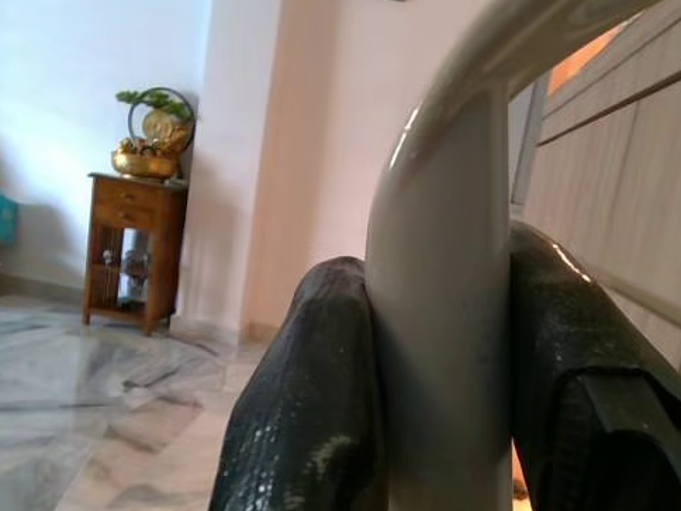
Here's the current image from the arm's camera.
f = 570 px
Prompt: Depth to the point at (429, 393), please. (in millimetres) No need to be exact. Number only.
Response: 75

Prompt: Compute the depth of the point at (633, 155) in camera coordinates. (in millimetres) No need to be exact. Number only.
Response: 899

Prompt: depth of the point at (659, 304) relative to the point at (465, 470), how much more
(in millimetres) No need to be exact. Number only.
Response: 628

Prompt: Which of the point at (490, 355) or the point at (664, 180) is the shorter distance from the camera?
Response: point at (490, 355)

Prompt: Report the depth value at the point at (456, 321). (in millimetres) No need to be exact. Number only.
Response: 72

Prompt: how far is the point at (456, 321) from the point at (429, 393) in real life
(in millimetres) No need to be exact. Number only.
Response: 11

